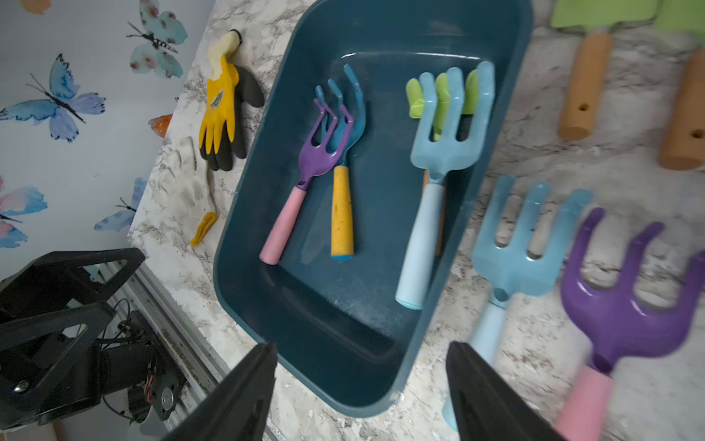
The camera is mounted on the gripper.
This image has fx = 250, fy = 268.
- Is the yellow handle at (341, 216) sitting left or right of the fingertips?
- Left
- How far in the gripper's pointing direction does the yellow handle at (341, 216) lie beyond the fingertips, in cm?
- About 18.6 cm
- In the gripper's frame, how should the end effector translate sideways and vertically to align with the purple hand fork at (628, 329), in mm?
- Right by 195 mm / down by 57 mm
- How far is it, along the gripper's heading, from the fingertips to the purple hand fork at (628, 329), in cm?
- About 6.4 cm
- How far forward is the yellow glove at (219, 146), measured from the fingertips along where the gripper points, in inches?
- About 13.4 in
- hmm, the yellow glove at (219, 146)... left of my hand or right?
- Left
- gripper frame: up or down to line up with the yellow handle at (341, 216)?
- Down
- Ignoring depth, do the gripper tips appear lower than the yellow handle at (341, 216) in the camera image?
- Yes
